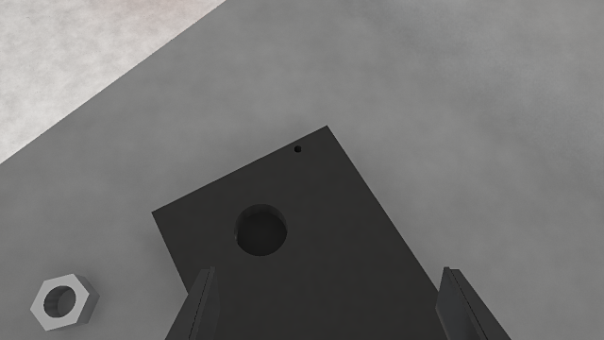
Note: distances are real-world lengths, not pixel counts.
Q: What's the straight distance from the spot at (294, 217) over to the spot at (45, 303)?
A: Roughly 21 centimetres.
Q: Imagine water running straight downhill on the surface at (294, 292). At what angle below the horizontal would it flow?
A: Roughly 0°.
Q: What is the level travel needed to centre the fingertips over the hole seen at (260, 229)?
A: Roughly 7 centimetres.
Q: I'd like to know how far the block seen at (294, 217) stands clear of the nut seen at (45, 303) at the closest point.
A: Roughly 7 centimetres.
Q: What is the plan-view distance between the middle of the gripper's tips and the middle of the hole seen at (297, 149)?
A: Roughly 14 centimetres.
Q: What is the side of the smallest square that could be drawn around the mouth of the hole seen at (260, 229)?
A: Roughly 4 centimetres.
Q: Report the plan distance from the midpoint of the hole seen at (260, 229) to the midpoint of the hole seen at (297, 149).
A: Roughly 8 centimetres.
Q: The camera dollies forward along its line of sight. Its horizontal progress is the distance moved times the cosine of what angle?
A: Roughly 67°.
